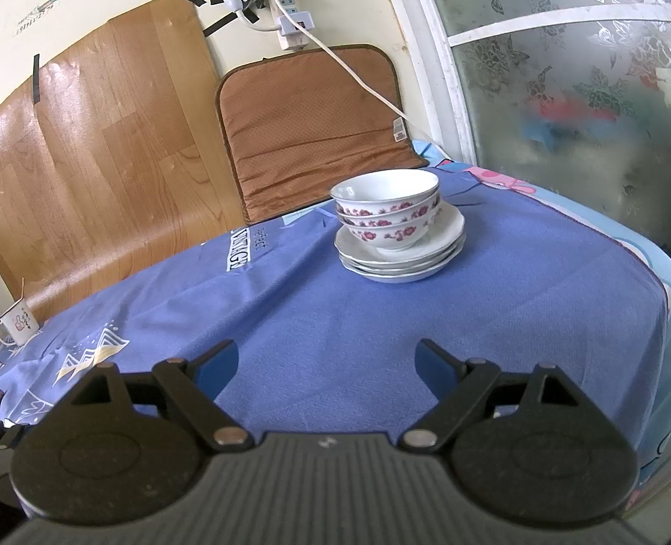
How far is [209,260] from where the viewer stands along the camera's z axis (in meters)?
0.458

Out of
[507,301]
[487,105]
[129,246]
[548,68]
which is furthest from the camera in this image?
[129,246]

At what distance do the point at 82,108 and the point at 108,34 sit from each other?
0.163 meters

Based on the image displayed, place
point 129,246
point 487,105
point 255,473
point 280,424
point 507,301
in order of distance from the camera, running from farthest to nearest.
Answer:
point 129,246 > point 487,105 > point 507,301 > point 280,424 > point 255,473

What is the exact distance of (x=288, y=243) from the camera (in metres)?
0.397

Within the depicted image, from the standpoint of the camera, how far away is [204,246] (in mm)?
537

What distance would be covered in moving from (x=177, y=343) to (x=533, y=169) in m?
0.611

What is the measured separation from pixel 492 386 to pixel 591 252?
0.221 m

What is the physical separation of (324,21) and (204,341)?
62.3cm

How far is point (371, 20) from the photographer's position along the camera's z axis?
522 millimetres

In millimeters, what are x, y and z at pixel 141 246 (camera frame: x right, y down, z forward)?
(-407, -53, 585)

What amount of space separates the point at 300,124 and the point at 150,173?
0.314m

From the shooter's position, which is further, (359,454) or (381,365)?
(381,365)

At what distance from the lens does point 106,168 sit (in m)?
0.505

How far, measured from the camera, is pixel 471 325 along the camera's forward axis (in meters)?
0.200

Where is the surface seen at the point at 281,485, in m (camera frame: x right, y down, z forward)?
(-0.008, 0.033, 0.042)

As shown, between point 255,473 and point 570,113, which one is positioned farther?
point 570,113

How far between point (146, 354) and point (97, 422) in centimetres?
27.2

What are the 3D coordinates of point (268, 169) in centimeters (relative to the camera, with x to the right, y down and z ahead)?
(-12.8, -19.7, 58.7)

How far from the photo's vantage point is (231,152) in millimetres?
562

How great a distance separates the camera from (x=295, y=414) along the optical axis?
0.183 m

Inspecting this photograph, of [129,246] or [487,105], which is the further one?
[129,246]

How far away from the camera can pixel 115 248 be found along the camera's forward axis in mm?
574
